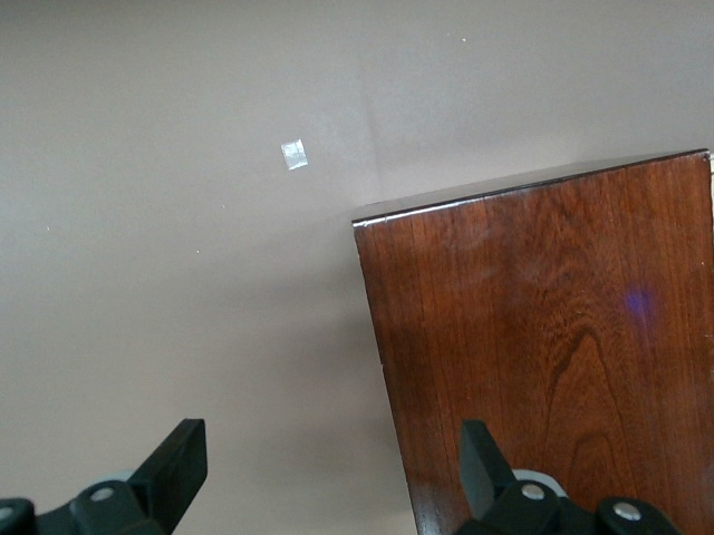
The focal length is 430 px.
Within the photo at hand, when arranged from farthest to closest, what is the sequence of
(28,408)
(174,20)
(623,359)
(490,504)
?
1. (28,408)
2. (174,20)
3. (623,359)
4. (490,504)

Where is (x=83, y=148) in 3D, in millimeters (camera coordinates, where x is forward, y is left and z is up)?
(502, 325, 145)

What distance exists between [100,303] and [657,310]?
0.588 metres

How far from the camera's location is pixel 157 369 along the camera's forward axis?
0.553 metres

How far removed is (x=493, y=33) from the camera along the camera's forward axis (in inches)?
18.77

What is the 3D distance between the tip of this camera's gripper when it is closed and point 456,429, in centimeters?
20.2

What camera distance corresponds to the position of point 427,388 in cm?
33.1

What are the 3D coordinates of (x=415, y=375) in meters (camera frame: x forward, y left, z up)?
(0.329, -0.042, -0.078)

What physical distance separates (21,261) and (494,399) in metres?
0.567

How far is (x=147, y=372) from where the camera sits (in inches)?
21.82

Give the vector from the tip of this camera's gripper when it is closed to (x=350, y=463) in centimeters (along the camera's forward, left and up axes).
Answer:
(41.2, 0.3, -19.3)

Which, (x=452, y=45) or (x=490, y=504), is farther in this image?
(x=452, y=45)

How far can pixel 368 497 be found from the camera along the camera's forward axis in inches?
23.07

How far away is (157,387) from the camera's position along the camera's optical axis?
55.8 cm

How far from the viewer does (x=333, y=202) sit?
512 millimetres

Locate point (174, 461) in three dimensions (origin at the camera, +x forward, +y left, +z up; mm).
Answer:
(128, 55, -57)

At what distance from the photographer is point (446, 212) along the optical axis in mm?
307

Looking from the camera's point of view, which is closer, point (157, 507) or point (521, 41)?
point (157, 507)

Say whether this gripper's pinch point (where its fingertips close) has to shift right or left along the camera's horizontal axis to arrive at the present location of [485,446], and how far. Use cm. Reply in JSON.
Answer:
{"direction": "right", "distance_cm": 4.8}

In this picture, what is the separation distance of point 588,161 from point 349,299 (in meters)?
0.326

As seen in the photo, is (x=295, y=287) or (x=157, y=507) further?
(x=295, y=287)

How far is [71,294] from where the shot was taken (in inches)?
21.07

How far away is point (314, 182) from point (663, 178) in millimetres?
340

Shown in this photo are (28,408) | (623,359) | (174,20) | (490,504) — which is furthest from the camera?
(28,408)

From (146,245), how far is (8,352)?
0.777ft

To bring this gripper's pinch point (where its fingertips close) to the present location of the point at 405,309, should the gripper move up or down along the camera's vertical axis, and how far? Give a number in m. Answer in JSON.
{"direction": "up", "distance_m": 0.035}

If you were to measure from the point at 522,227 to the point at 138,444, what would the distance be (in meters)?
0.555
